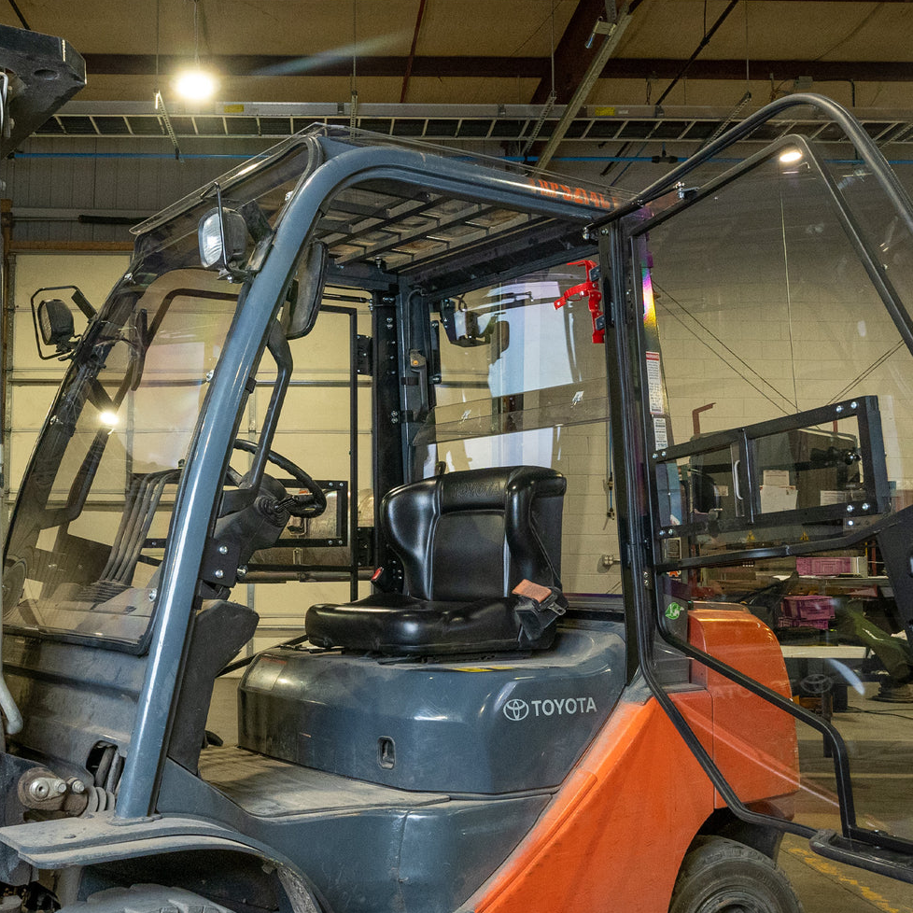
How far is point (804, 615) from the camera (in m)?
3.08
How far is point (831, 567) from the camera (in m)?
2.79
